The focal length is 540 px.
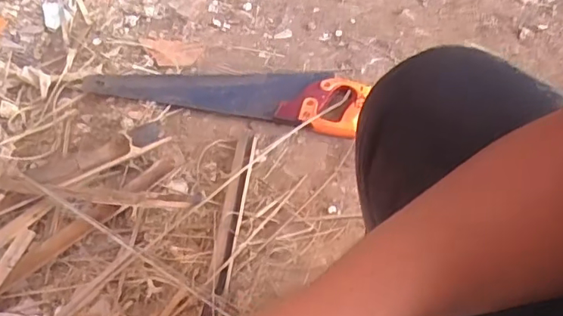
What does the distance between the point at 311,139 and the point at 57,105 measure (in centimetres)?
48.6

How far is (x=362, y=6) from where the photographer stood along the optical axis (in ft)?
3.87

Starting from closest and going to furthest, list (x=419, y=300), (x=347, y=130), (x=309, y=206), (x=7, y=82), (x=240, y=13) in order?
(x=419, y=300)
(x=309, y=206)
(x=347, y=130)
(x=7, y=82)
(x=240, y=13)

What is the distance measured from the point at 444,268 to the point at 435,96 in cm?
19.6

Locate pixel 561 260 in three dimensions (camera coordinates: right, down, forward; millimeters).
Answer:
(156, 57, 301)

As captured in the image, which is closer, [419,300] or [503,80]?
[419,300]

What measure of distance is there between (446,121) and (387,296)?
207 millimetres

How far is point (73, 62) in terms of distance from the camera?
1.08 metres

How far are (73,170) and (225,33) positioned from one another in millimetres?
458

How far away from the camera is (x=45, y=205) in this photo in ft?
2.67

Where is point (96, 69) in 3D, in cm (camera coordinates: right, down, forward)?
(-35.8, -17.1, 104.6)

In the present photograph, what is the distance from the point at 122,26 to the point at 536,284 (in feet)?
3.36

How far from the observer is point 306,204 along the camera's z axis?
2.845 feet

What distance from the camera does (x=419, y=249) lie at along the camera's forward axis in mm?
283

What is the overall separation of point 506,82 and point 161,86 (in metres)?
0.70

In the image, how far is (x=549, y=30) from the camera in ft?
3.85

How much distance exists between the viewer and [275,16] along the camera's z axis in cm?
116.2

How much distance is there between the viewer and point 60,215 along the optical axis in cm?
83.0

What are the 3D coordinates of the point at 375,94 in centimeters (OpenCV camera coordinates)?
(7.9, -5.3, 45.1)

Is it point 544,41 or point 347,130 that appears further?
point 544,41

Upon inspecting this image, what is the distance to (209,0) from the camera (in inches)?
47.49

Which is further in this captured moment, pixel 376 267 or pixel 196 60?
pixel 196 60

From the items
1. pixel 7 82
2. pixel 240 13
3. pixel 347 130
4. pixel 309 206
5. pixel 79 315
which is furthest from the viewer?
pixel 240 13
